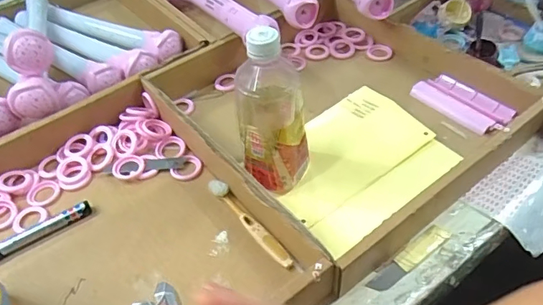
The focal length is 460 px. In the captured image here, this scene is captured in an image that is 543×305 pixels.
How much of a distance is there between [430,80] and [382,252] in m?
0.28

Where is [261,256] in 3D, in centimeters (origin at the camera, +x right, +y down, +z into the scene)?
(-1.0, 10.6, 47.0)

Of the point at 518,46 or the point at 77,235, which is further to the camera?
the point at 518,46

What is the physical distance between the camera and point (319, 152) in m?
0.55

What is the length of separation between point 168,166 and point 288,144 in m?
0.17

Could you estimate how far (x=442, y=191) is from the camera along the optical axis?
45.1 centimetres

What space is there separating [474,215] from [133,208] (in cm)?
37.4

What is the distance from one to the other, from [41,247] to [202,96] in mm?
283

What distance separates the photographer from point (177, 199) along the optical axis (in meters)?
0.52

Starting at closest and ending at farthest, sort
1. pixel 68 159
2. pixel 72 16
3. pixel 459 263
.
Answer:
pixel 459 263 → pixel 68 159 → pixel 72 16

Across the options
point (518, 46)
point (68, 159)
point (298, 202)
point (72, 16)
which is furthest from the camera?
point (72, 16)

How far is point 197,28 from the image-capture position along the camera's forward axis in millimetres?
682

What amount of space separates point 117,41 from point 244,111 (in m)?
0.36

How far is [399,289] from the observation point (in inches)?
17.32

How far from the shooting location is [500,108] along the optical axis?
1.893 ft

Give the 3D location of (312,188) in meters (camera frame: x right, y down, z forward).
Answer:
(0.047, 0.041, 0.528)

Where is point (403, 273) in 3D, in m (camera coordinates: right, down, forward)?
(0.130, 0.118, 0.450)

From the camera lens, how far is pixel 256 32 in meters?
0.42

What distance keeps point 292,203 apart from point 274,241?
0.185 feet

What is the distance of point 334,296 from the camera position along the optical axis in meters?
0.43

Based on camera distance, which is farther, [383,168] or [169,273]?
[383,168]

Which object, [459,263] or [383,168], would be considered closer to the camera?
[459,263]

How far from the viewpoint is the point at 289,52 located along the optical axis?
2.310 ft
